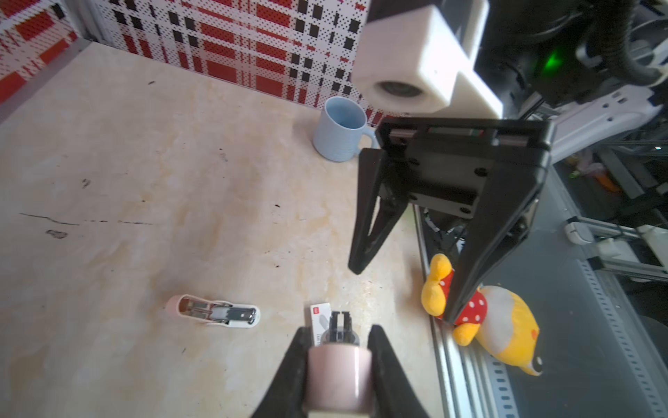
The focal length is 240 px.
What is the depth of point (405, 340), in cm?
38.1
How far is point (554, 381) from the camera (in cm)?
42.2
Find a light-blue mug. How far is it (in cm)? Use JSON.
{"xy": [342, 128], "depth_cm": 44.8}
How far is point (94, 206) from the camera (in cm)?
33.6
